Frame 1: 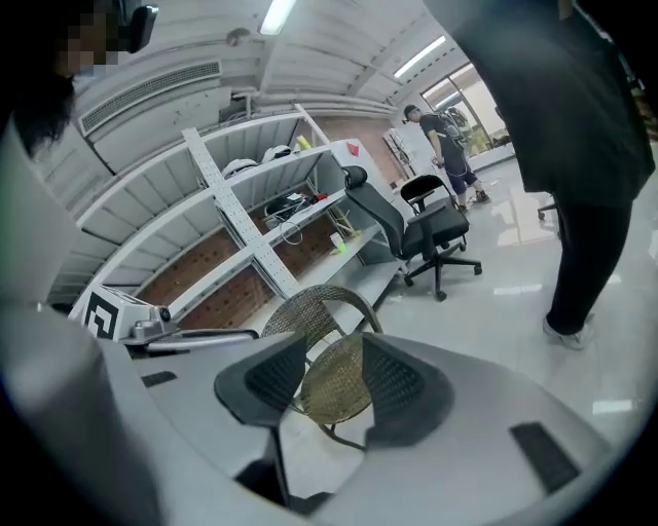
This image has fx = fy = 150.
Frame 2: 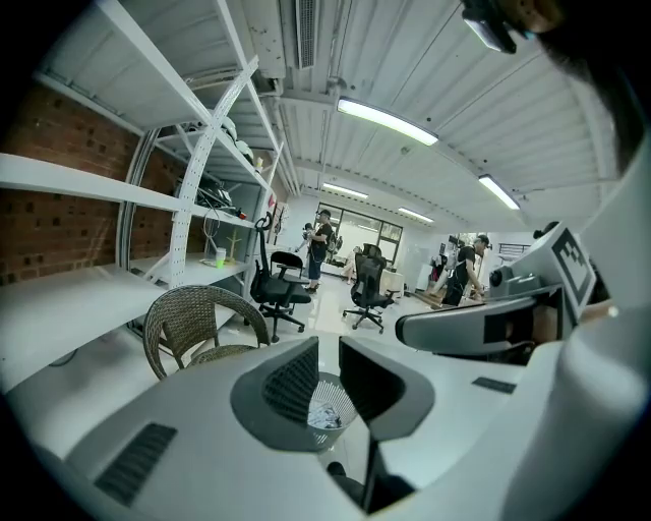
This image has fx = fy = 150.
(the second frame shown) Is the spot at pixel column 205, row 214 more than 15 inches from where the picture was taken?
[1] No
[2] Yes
2
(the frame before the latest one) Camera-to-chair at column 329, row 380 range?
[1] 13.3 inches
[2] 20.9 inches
2
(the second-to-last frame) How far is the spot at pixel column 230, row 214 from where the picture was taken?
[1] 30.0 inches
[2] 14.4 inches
1
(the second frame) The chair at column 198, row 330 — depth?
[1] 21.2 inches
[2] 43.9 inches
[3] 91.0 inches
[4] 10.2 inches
1
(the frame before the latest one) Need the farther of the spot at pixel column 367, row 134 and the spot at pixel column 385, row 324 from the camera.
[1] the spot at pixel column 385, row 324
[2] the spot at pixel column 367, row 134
2
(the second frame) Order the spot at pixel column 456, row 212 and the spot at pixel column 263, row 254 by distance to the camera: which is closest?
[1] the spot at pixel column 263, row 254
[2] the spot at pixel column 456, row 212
1
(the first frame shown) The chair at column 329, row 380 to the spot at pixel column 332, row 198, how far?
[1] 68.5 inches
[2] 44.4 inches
2
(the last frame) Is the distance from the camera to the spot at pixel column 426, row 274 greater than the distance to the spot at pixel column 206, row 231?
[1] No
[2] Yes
2
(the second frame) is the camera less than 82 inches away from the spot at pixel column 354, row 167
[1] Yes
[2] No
2
